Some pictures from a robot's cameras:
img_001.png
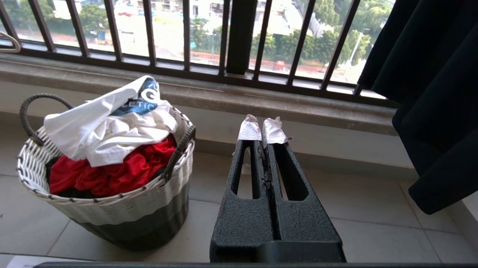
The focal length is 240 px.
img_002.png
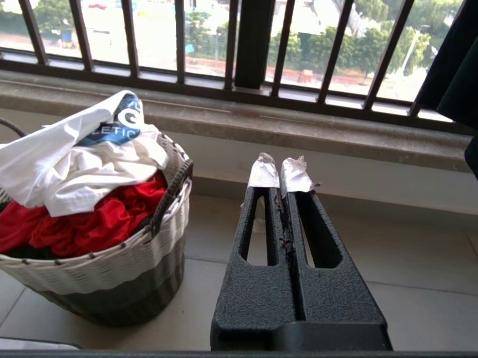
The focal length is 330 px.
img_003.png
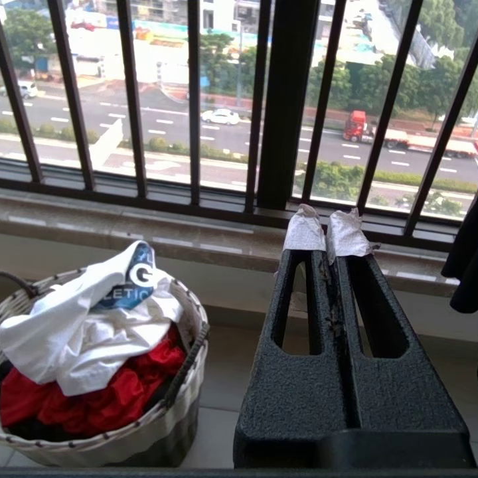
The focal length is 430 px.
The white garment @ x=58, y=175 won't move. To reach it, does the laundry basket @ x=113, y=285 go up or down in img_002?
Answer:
up
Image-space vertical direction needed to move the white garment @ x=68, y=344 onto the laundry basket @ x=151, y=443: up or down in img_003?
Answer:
down
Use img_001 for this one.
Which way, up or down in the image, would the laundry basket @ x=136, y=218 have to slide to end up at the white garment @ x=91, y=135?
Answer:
up
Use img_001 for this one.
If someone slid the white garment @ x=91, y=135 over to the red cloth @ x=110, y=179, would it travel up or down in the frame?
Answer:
down
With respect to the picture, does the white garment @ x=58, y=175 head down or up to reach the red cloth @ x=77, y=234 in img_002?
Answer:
down
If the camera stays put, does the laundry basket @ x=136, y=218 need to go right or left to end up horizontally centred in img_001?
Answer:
right
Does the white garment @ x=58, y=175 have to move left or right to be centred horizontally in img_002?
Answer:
right
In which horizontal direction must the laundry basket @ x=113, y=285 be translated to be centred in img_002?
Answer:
right
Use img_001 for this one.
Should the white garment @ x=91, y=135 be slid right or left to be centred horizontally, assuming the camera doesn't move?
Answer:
right
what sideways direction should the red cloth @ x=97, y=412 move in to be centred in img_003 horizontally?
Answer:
right
